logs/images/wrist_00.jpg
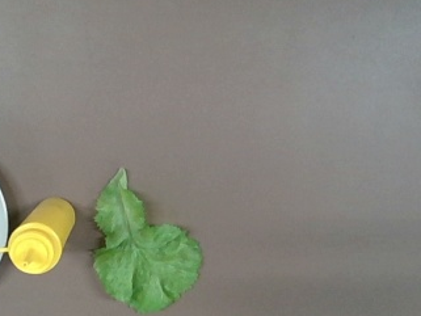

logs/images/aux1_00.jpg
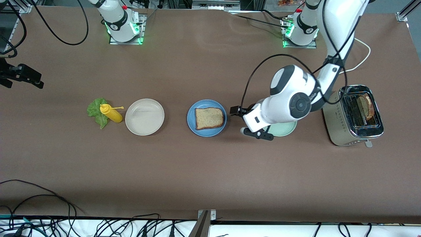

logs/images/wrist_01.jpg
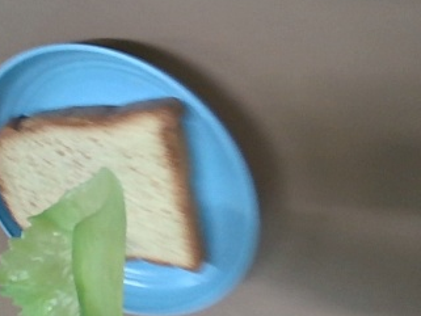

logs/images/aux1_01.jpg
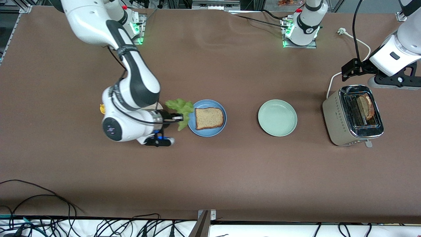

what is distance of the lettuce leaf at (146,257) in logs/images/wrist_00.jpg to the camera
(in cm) Depth: 57.9 cm.
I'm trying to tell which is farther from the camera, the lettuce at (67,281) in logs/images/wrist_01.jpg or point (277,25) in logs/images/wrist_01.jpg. Point (277,25) in logs/images/wrist_01.jpg, I'd say.
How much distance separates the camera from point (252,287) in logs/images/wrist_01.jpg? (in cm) Point (252,287) in logs/images/wrist_01.jpg sits about 35.9 cm away.
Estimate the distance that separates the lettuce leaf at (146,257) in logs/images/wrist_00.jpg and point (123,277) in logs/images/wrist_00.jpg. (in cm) It's about 3.4 cm.
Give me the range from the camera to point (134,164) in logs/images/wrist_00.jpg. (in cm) The depth is 58.2 cm.
